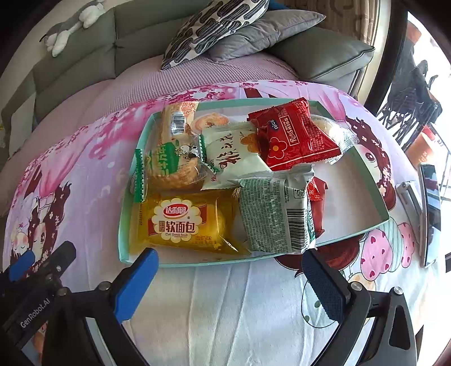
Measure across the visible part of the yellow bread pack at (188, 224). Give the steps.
Actual size ≈ 4.5 cm
Edge pixels: (188, 193), (188, 248)
Apparent size = 248 - 193 = 55 px
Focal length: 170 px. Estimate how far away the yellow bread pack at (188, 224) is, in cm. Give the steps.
Depth = focal length * actual size / apparent size = 170 * 4.5 / 55 = 13.9 cm
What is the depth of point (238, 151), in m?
0.158
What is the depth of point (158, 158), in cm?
14.7
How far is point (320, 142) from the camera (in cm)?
13.5
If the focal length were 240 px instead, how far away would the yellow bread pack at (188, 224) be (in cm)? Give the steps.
Depth = focal length * actual size / apparent size = 240 * 4.5 / 55 = 19.6 cm
